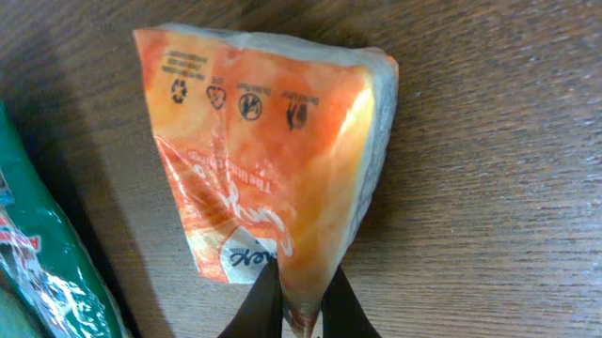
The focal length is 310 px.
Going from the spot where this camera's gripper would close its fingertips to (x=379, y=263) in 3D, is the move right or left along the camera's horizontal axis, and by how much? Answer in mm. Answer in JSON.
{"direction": "right", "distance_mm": 25}

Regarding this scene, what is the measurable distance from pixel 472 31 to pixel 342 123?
0.041m

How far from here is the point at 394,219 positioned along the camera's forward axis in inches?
3.40

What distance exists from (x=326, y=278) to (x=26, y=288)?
180 mm

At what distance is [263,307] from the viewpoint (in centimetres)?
6.6

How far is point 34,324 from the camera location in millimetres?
205

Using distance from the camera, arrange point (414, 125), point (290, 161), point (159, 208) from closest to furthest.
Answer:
point (290, 161) → point (414, 125) → point (159, 208)

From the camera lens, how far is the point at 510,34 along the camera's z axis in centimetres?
6.2

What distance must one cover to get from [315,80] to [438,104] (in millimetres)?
38

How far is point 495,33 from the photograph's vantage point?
0.206 feet

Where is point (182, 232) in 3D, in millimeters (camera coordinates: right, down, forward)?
(-50, 28, 130)

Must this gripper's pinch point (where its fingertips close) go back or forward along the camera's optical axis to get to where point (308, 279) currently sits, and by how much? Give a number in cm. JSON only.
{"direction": "back", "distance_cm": 2.8}

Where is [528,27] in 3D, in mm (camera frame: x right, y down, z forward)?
(46, -28, 60)

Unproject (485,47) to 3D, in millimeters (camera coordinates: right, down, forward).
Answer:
(40, -26, 64)

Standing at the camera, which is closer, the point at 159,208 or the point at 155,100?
the point at 155,100

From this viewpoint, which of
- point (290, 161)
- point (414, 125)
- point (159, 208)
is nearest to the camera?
point (290, 161)

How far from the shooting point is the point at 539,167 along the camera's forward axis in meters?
0.067

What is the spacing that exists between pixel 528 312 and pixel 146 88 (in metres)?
0.107

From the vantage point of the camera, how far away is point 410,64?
2.81 inches

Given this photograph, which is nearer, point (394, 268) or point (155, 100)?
point (155, 100)

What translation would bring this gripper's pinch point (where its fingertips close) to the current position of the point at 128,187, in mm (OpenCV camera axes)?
(-76, -26, 41)

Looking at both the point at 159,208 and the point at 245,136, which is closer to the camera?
the point at 245,136

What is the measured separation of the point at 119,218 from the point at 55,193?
5.3 cm

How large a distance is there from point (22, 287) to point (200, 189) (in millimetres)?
167

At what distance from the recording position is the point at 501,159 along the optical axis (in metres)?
0.070

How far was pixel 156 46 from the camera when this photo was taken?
2.38 inches

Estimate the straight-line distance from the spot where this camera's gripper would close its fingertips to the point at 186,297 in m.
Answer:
0.078
